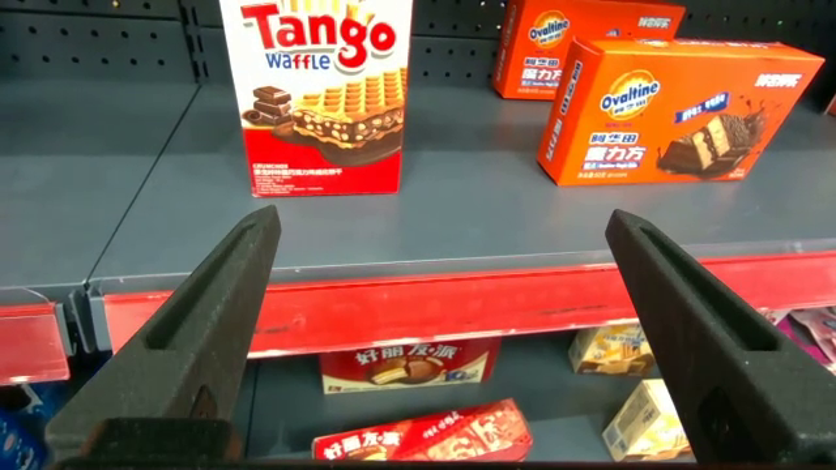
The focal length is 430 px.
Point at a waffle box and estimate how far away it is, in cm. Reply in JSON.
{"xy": [318, 90], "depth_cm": 26.8}
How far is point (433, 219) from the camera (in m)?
0.29
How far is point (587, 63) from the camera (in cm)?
29.5
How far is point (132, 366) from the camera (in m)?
0.07
